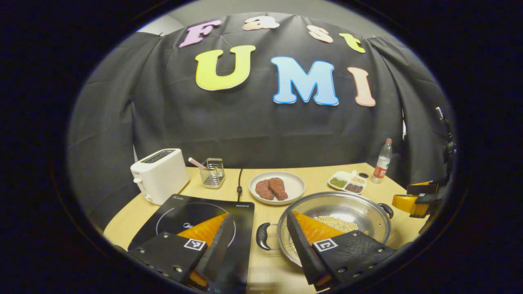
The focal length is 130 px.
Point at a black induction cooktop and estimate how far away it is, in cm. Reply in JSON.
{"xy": [186, 210], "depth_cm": 26.9}
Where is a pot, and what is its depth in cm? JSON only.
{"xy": [344, 205], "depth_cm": 29.1}
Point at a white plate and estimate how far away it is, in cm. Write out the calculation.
Pixel: (293, 182)
Edges: (249, 188), (305, 188)
Size in pixels = 305 - 249 = 56 px
Physical size ≈ 21.2 cm
Depth = focal length · physical size / size in pixels = 130 · 21.2 / 56 = 49.2 cm
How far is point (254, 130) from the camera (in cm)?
65.1
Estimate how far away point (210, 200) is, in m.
0.331
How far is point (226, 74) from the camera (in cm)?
57.9
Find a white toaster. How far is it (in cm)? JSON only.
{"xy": [158, 172], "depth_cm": 33.8}
